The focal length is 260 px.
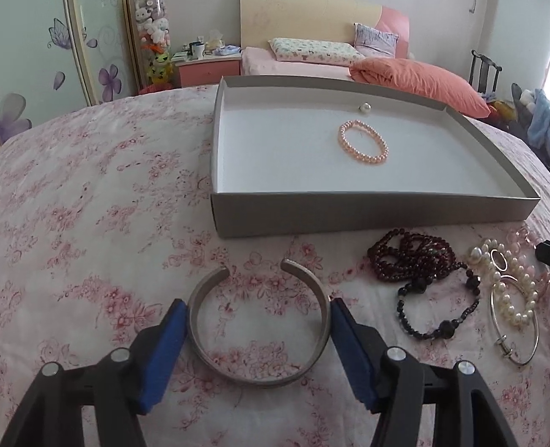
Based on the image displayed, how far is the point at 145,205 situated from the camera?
0.537ft

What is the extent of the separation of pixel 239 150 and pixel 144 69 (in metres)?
2.05

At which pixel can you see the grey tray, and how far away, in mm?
(369, 213), 145 mm

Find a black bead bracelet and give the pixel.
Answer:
[437,314]

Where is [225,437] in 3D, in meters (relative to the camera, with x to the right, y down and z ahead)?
(-0.019, 0.088, 0.079)

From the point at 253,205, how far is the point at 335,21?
224.0cm

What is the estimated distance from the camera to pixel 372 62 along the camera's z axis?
1.10m

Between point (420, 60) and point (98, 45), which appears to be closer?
point (98, 45)

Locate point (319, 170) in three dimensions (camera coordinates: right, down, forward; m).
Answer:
(0.034, -0.041, 0.196)

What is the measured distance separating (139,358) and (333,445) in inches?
3.44

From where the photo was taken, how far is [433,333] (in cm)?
11.2

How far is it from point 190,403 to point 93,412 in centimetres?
5.2

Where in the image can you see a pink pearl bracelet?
[364,143]

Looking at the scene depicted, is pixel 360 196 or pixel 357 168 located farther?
pixel 357 168

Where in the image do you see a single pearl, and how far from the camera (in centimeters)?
(364, 108), 27.8 centimeters

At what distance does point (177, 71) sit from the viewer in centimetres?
158.4

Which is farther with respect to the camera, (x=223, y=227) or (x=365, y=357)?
(x=223, y=227)

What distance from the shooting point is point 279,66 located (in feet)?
4.49

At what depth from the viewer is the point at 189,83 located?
1.61 m

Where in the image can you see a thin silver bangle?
(521, 344)

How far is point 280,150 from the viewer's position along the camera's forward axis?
0.690ft

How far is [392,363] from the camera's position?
0.07 m

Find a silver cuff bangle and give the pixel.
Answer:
[257, 376]
